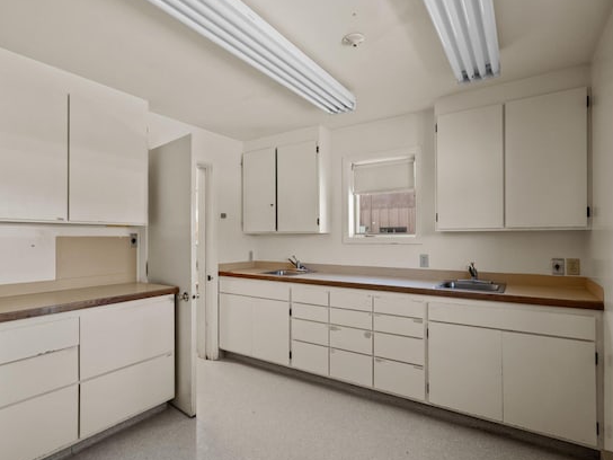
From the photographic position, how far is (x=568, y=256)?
2.64 meters

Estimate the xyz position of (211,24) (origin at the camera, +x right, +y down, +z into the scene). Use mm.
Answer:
(-486, -1042, 1659)

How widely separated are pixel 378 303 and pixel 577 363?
1243mm

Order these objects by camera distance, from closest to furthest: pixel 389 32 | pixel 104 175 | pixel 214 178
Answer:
pixel 389 32, pixel 104 175, pixel 214 178

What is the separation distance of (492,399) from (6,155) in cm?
351

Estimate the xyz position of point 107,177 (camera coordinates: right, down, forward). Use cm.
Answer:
(-152, -40, 246)

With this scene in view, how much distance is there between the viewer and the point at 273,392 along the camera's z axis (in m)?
2.91

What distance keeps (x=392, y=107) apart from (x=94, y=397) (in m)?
3.27

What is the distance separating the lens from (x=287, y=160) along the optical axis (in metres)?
3.74

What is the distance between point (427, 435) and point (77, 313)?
2443 mm

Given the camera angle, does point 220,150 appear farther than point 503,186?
Yes

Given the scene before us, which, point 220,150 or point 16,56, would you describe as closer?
point 16,56

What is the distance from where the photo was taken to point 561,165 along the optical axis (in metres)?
2.47

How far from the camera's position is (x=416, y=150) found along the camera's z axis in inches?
128

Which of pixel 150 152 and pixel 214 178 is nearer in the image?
pixel 150 152

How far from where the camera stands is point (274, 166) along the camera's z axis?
3.83 m

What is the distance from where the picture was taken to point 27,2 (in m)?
1.61

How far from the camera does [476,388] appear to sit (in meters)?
2.37

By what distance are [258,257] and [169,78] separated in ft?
7.76

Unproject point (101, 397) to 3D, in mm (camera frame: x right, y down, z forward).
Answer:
(-1339, 1093, 2109)

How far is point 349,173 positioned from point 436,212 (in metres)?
1.06

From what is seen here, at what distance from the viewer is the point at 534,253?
2.75 meters

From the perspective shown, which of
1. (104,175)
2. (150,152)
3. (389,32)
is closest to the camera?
(389,32)
